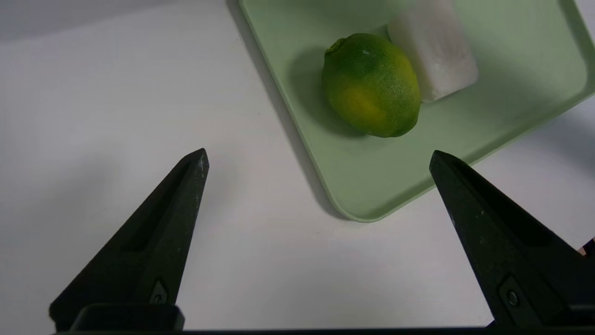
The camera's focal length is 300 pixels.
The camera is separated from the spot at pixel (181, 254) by 93 millimetres.
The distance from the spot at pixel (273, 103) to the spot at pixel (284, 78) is 24 millimetres.
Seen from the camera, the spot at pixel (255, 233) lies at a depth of 228 millimetres.
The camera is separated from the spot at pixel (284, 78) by 248 millimetres.
